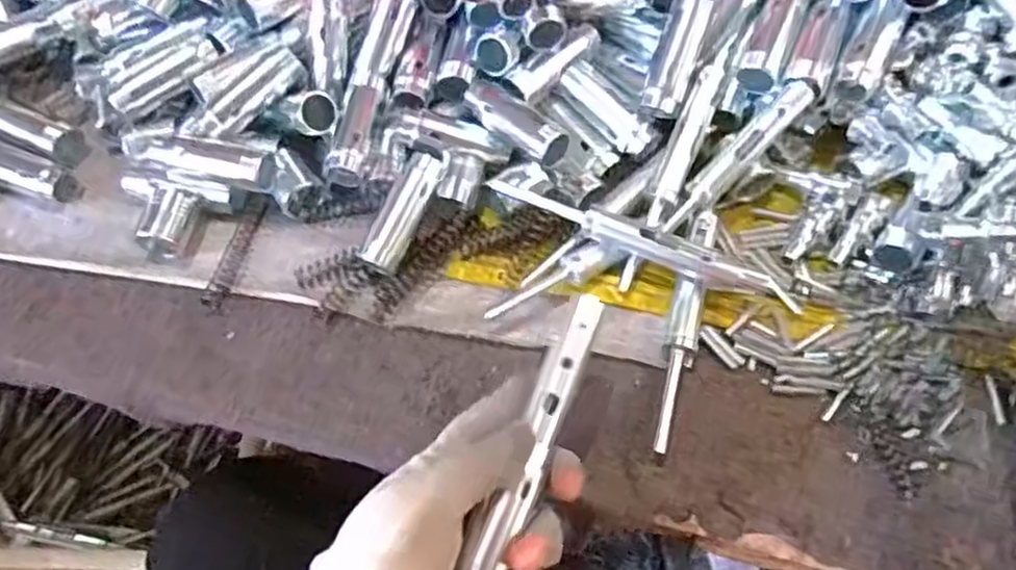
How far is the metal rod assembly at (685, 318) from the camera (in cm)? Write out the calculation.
Edge pixels: (703, 211), (663, 455)
Actual size ≈ 13.5 cm
Size in pixels = √((703 - 663)² + (455 - 211)²) = 247 px
Focal length ≈ 750 px
Distance = focal length × actual size / size in pixels = 750 × 13.5 / 247 = 41.0 cm
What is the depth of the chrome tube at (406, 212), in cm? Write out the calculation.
Edge pixels: (432, 156), (373, 270)
Actual size ≈ 7.3 cm
Size in pixels = √((432 - 373)² + (270 - 156)²) = 128 px
Distance = focal length × actual size / size in pixels = 750 × 7.3 / 128 = 42.8 cm
